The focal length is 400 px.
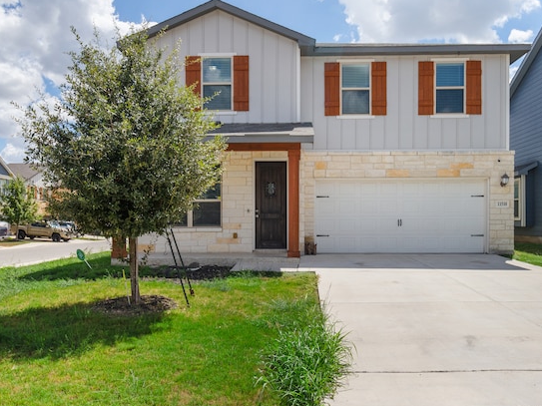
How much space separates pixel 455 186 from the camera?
10576 mm

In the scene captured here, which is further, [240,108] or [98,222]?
[240,108]

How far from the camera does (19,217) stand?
87.6 ft

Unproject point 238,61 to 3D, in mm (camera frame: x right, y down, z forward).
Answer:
(-845, -3655, 10238)

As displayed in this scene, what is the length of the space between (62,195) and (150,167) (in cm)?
120

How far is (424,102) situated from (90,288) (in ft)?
29.8

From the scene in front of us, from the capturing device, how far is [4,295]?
6.52 meters

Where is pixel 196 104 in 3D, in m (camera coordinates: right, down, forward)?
(-0.97, -1.29, 5.18)

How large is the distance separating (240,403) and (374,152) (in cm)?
866

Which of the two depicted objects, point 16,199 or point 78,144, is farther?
point 16,199

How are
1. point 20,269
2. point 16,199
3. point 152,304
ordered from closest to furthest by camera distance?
point 152,304
point 20,269
point 16,199

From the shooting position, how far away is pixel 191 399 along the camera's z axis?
2.96 meters

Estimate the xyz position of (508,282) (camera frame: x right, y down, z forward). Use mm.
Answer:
(4160, 1398, 6791)

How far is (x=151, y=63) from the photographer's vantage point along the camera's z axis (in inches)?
202

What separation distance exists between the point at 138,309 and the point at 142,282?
193 centimetres

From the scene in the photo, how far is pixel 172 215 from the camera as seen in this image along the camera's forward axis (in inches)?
201

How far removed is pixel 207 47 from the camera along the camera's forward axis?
10360mm

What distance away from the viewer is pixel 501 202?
1039 centimetres

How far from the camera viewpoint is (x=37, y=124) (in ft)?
15.7

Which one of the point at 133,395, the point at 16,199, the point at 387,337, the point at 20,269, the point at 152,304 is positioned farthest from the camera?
the point at 16,199

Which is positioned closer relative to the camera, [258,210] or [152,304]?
[152,304]

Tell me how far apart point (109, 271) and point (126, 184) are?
453cm

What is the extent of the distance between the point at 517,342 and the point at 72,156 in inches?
208
